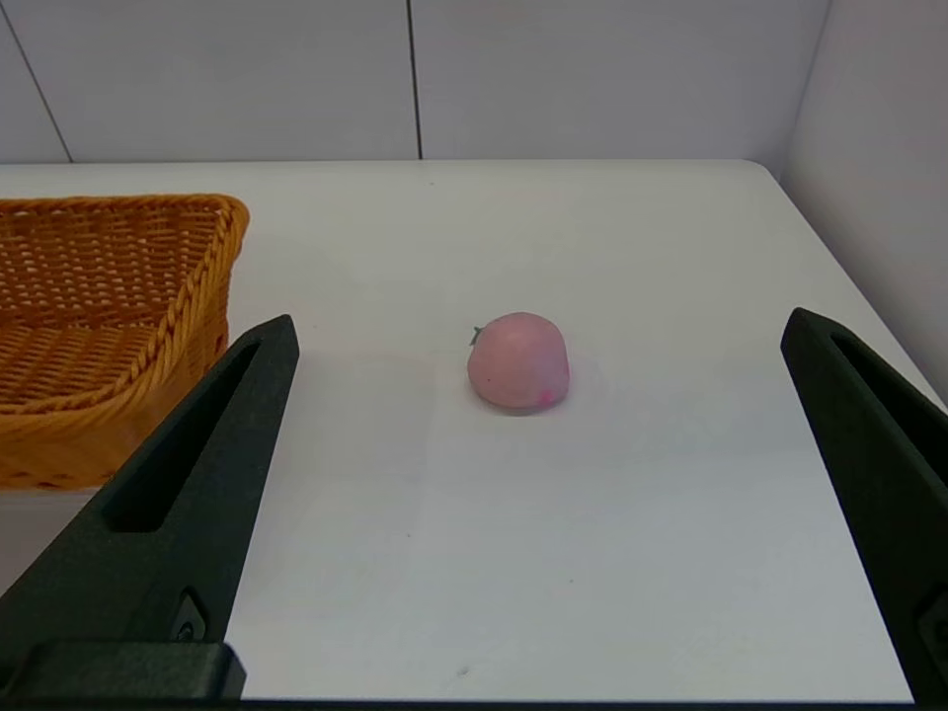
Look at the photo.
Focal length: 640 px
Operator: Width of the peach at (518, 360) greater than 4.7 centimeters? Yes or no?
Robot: Yes
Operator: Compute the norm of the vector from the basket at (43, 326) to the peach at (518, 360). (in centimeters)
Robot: 36.1 centimeters
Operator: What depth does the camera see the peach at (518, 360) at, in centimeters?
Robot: 38.1 centimeters
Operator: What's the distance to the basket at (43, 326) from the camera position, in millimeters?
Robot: 471 millimeters
